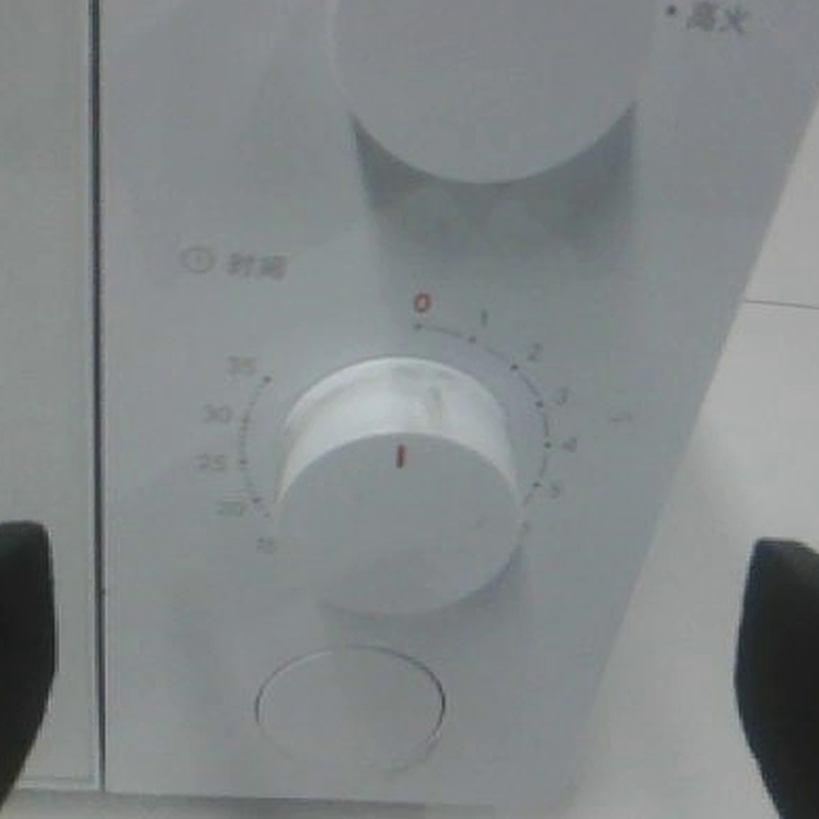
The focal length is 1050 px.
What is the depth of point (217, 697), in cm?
19.0
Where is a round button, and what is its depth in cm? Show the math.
Position in the image: (350, 712)
Edge pixels: (258, 702), (442, 716)
Size in the image = √((442 - 258)² + (716 - 702)²) = 185 px
Actual size ≈ 3.4 cm
Depth = focal length × actual size / size in the image = 1050 × 3.4 / 185 = 19.3 cm
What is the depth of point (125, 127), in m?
0.136
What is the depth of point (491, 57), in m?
0.117
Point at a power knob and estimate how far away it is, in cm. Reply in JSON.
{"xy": [493, 11], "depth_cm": 11.4}
